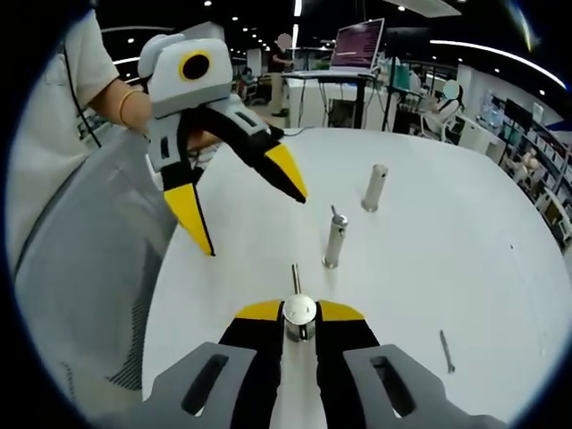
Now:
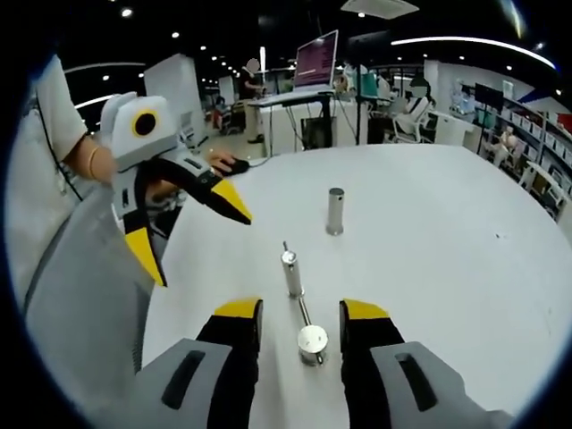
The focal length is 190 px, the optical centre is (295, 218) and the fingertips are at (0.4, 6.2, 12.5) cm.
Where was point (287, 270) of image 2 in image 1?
[335, 234]
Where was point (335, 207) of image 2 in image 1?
[376, 183]
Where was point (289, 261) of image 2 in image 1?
[339, 225]
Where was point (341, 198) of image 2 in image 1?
[384, 176]
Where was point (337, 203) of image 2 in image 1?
[379, 179]
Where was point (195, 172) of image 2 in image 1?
[248, 129]
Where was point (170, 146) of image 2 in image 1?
[221, 95]
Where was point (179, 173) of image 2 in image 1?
[228, 128]
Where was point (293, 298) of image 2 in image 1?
[327, 267]
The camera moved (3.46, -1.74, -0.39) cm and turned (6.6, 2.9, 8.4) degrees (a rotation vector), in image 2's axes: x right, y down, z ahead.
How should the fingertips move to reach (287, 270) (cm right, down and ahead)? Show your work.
Match in image 1: (335, 234)
Lens distortion: small
Without the rotation = (335, 234) rotated by (-6.6, -2.9, -8.4) degrees = (329, 251)
Parallax in x = 329 − 287 = 42 px
Pixels from centre = 329 − 295 = 34 px
Depth = (focal length × move right − pixels from centre × move ahead) ÷ parallax = (190 × 3.46 − 34 × (-0.39)) ÷ 42 = (657.4 − (-13.26)) ÷ 42 = 670.66 ÷ 42 = 16.0 cm
Right of the camera = (x − centre x) × depth ÷ focal length = (287 − 295) × 16.0 ÷ 190 = -0.7 cm
Down from the camera = (y − centre y) × depth ÷ focal length = (270 − 218) × 16.0 ÷ 190 = 4.4 cm
Offset = (right, down, depth) − fingertips = (-0.7, 4.4, 16.0) − (0.4, 6.2, 12.5) = (-1.1, -1.8, 3.5) cm
If I closed now, would that point be between the fingertips? no
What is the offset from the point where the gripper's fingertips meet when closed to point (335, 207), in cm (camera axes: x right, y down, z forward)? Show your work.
Match in image 1: (376, 183)
Lens distortion: too large to triangulate
Estimated depth ≈ 23.4 cm
Right of the camera = (x − centre x) × depth ÷ focal length = (335 − 295) × 23.4 ÷ 190 = 4.9 cm
Down from the camera = (y − centre y) × depth ÷ focal length = (207 − 218) × 23.4 ÷ 190 = -1.4 cm
Offset = (right, down, depth) − fingertips = (4.9, -1.4, 23.4) − (0.4, 6.2, 12.5) = (4.5, -7.6, 10.9) cm
If I closed now, would that point be between the fingertips? no
